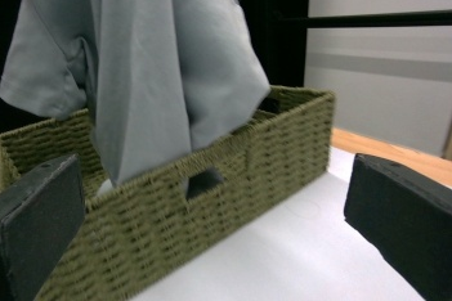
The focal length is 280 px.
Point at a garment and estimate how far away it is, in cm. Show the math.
Position in the image: (142, 55)
Opposite edges: (0, 88), (268, 88)
Size in the image = 268 − 0 = 268 px
True size ≈ 22.2 cm
Depth = focal length × true size / size in the image = 280 × 22.2 / 268 = 23.2 cm
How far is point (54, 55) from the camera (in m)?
0.23
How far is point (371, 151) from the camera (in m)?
0.45
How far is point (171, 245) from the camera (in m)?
0.28
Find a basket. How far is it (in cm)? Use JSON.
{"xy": [147, 229], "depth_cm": 25.4}
